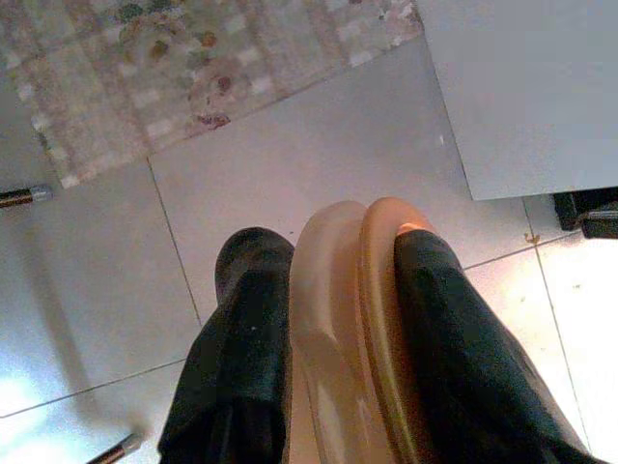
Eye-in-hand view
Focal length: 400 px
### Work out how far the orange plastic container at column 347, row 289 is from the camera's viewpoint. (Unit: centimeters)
Approx. 7.6 cm.

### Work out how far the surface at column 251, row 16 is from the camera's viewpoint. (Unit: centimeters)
Approx. 61.4 cm.

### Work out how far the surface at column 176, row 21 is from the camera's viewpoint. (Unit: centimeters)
Approx. 60.5 cm.

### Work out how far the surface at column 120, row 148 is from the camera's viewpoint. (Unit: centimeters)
Approx. 61.0 cm.

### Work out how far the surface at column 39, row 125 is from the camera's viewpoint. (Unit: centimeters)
Approx. 59.4 cm.

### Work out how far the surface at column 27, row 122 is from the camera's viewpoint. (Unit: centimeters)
Approx. 59.3 cm.

